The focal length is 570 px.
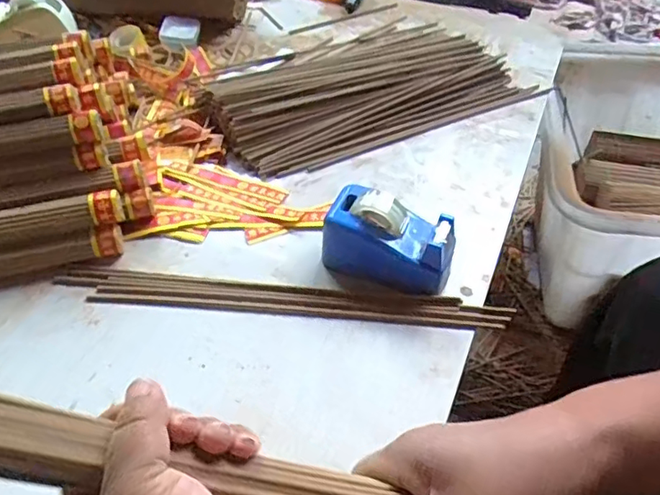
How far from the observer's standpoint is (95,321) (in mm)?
432

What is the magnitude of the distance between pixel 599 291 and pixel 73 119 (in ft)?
2.351

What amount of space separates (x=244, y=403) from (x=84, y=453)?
152mm

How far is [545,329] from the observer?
0.936 meters

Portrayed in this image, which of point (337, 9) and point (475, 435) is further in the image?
point (337, 9)

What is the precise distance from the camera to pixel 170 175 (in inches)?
21.42

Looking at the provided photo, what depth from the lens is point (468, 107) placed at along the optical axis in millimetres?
615

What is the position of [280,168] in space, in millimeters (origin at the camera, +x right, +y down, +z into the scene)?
(-48, -76, 551)

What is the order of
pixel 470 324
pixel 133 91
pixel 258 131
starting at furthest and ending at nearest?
pixel 133 91 > pixel 258 131 > pixel 470 324

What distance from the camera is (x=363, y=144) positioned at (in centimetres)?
57.7

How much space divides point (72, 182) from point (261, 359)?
226 millimetres

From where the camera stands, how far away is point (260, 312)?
1.434ft

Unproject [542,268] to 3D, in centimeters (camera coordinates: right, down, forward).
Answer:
(37.3, 3.6, 100.8)

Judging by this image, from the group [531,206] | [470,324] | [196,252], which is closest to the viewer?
[470,324]

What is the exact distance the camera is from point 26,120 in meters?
0.471

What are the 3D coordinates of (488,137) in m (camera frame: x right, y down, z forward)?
(0.163, -0.114, 0.590)

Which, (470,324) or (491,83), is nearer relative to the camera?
(470,324)

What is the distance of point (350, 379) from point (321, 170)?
0.229 metres

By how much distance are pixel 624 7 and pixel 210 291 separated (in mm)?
1646

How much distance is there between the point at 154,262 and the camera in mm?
474

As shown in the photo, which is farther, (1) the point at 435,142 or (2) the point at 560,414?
(1) the point at 435,142

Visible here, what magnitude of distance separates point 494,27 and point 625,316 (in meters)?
0.451

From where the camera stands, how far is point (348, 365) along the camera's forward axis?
40.5 cm
